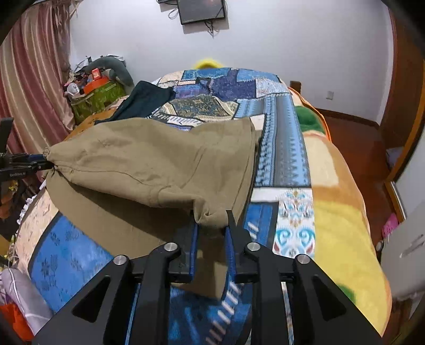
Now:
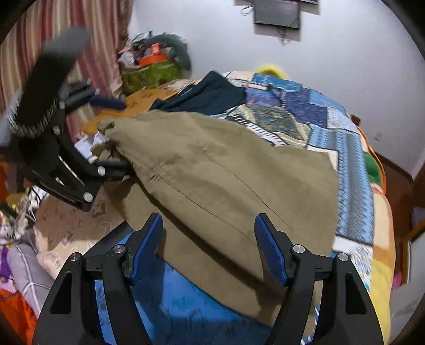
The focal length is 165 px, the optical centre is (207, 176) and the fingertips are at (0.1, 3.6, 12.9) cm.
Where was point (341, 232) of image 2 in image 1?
[265, 183]
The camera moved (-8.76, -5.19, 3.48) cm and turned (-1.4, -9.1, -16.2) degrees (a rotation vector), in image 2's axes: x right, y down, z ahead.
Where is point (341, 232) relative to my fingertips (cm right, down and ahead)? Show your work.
Match in image 1: (265, 183)
Lens distortion: too large to triangulate
Depth ≈ 17.3 cm
Right of the camera ≈ 19.9 cm
Down from the camera ≈ 8.4 cm
From the fingertips = (right, down, depth) - fingertips = (19.9, 8.4, 17.3) - (0.1, 3.6, 12.9) = (19.8, 4.8, 4.4) cm
Would closing now pinch that exact spot? no
